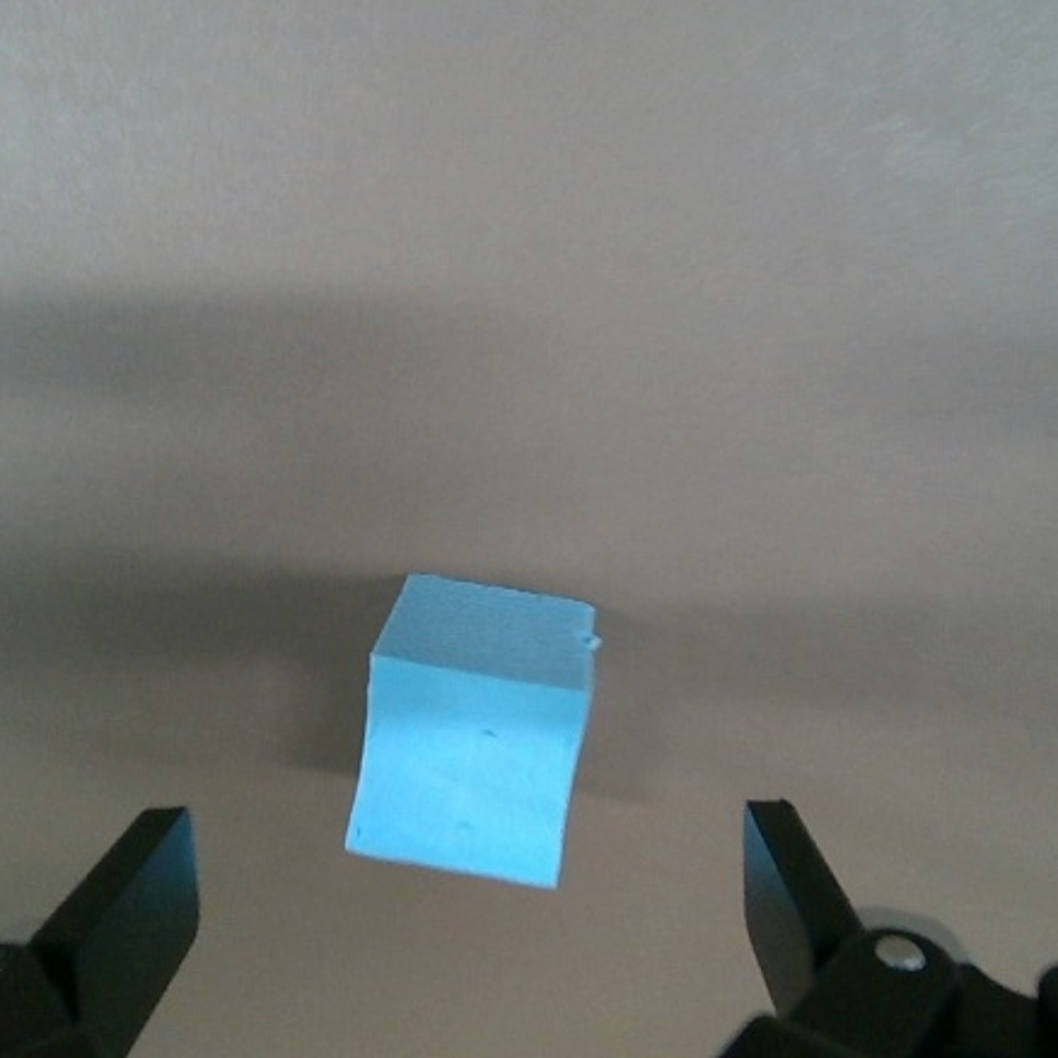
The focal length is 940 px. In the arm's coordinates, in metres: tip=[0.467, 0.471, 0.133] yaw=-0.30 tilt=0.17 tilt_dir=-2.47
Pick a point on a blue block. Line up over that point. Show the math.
Blue block: pixel (472, 733)
Spot straight below the gripper: (534, 569)
Offset right in the picture ≈ -0.011 m
Offset up in the picture ≈ -0.020 m
Picture right, in the arm's axes = (cos(yaw), sin(yaw)) = (cos(-0.30), sin(-0.30)) = (0.955, -0.296)
Picture up, in the arm's axes = (-sin(yaw), cos(yaw)) = (0.296, 0.955)
Move = offset right × picture right + offset up × picture up = -0.011 × (0.955, -0.296) + (-0.020) × (0.296, 0.955) = (-0.016, -0.016) m
Goal = tip + move = (0.467, 0.471) + (-0.016, -0.016) = (0.451, 0.455) m
Distance to move = √((-0.016)² + (-0.016)²) = 0.023 m
Lined up before the move (within 0.02 m)? 0.023 ≥ 0.02, so no
